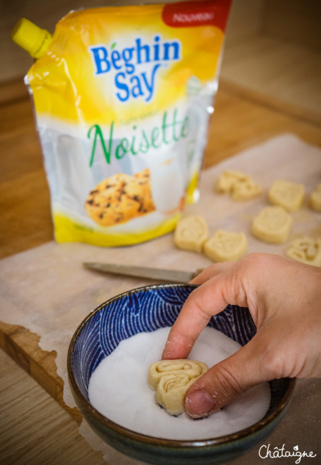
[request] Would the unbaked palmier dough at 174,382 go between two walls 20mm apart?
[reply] no
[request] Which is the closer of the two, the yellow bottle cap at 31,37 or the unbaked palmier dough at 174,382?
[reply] the unbaked palmier dough
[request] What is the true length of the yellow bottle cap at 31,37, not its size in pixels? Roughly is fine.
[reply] 29mm
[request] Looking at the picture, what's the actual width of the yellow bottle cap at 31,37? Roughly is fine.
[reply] 20mm
